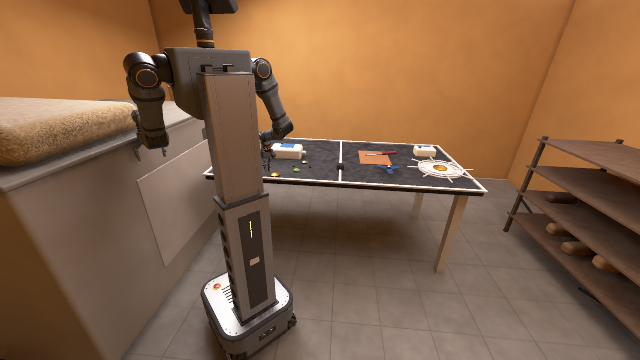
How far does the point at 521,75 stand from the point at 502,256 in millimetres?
2220

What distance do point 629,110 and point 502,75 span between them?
1198mm

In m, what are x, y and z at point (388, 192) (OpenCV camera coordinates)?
(0.843, 0.154, 3.111)

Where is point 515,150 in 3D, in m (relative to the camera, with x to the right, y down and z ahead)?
(2.601, -0.393, 3.362)

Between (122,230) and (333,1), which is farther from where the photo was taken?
(333,1)

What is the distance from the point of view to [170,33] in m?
3.102

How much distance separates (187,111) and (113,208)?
0.740 m

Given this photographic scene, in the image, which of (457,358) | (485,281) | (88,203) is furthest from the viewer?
(485,281)

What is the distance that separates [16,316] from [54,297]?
0.988ft

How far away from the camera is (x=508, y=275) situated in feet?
6.392

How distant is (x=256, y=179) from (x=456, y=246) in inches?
78.01

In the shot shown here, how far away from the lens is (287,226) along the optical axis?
2.437m

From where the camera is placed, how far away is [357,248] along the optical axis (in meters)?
2.181

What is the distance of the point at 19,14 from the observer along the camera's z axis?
1798 millimetres

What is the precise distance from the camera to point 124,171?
1.287 meters

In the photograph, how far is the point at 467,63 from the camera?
116.99 inches

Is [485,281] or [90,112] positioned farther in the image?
[485,281]

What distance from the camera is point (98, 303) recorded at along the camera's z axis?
3.891 feet

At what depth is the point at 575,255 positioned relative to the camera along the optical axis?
1860mm

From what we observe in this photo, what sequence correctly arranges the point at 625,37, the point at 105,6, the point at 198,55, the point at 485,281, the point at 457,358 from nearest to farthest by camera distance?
the point at 198,55, the point at 457,358, the point at 485,281, the point at 625,37, the point at 105,6

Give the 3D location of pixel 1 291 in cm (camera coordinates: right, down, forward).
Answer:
(-134.2, 47.0, 106.4)

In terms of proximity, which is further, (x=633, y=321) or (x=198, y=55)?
(x=633, y=321)

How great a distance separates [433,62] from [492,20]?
690mm
